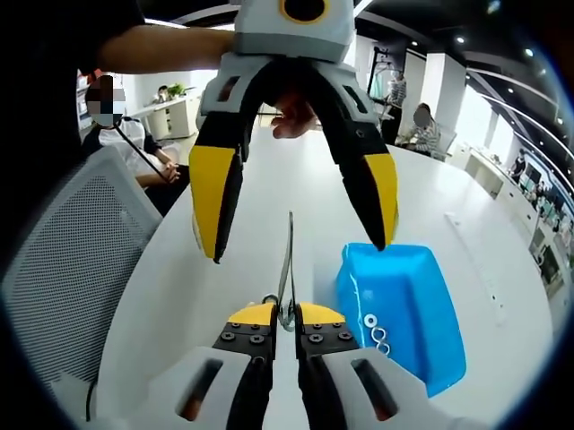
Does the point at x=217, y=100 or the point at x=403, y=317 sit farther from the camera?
The point at x=403, y=317, I'd say.
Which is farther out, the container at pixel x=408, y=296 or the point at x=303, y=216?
The farther one is the point at x=303, y=216.
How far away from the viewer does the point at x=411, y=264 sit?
It's about 19.8 centimetres away.
